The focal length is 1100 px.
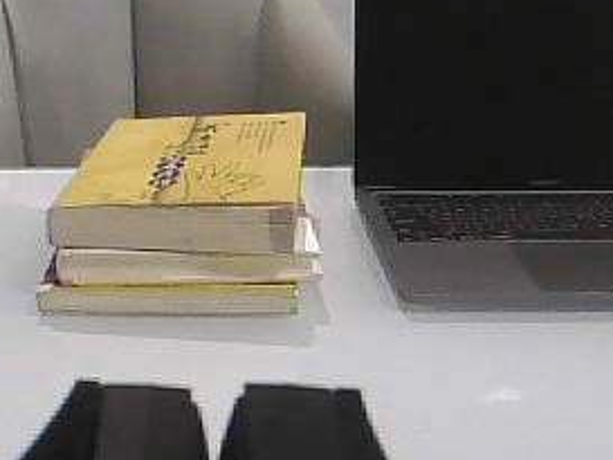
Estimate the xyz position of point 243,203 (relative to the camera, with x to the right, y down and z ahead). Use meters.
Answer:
(-0.036, -0.016, 0.631)

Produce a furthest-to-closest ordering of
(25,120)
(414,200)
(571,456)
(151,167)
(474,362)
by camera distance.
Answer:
(25,120) > (414,200) > (151,167) > (474,362) > (571,456)

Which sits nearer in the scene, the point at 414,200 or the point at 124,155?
the point at 124,155

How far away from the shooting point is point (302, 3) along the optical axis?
121.4 centimetres

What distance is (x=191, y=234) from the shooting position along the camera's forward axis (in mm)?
635

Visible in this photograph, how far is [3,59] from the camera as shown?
1131 mm

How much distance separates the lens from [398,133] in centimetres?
85.1

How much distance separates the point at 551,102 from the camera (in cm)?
85.9

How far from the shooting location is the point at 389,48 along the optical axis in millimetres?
837

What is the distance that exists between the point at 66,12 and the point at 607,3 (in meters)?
0.586

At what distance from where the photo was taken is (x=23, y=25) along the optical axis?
1148mm

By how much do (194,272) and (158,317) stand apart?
0.111 feet

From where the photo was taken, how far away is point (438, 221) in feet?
2.585

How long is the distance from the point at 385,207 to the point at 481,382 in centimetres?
25.2

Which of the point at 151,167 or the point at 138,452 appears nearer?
the point at 138,452

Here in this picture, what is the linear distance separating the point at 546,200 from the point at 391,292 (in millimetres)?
204

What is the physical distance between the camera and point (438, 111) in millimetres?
851

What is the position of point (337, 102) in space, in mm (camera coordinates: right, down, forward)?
(32, -133, 1142)

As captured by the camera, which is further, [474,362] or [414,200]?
[414,200]

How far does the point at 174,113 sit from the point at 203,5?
12.3 cm

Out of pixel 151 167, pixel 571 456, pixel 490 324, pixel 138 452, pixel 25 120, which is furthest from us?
pixel 25 120

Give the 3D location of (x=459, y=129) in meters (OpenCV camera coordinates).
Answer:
(0.116, -0.078, 0.856)

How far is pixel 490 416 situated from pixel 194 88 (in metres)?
0.751
